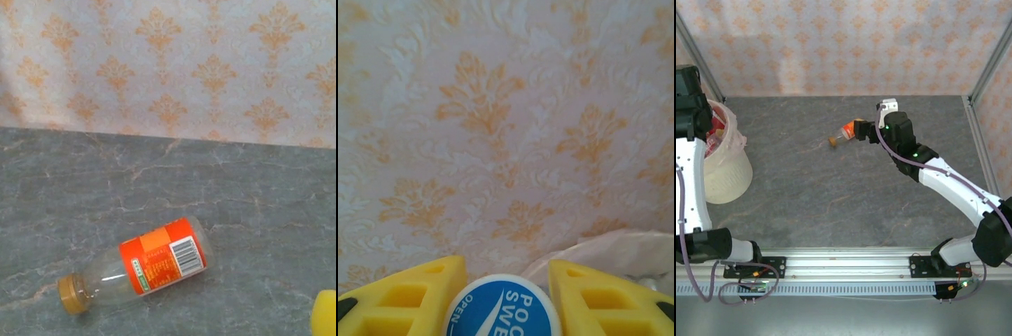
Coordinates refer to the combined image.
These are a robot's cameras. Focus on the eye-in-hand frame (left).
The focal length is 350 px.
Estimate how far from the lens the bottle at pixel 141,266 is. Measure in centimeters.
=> 33.7 cm.
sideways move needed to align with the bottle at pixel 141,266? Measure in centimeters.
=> About 0.5 cm right.
